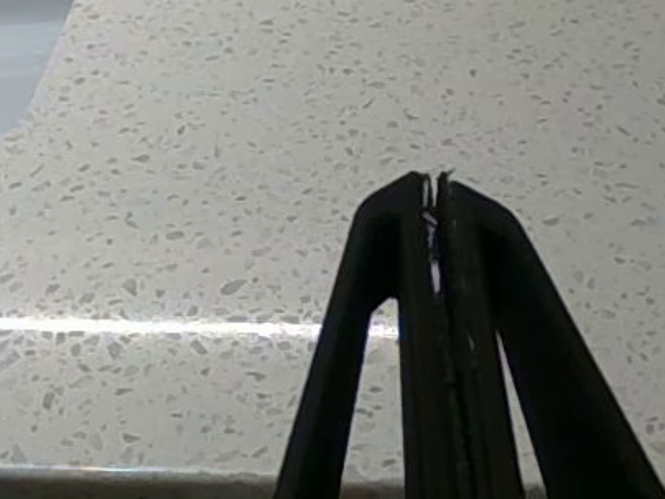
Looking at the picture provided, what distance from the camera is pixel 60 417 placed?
0.832 feet

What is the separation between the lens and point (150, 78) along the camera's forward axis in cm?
35.9

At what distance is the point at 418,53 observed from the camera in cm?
36.6

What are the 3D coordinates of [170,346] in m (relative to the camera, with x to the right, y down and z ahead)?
(-0.041, 0.024, 0.268)

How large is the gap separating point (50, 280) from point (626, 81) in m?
0.194

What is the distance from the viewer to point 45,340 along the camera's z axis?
0.271 m

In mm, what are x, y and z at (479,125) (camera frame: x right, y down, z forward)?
(46, -39, 334)

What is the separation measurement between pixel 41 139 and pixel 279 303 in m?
0.108

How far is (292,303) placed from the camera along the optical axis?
27.8 cm

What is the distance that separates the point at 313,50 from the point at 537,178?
9.9 centimetres

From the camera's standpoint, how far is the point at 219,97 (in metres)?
0.349

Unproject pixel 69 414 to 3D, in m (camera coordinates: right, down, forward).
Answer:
(-0.062, 0.039, 0.254)

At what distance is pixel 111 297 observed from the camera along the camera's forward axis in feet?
0.926

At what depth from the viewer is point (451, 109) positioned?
34.0 cm

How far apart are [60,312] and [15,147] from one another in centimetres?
7.8

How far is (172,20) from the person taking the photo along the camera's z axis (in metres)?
0.387
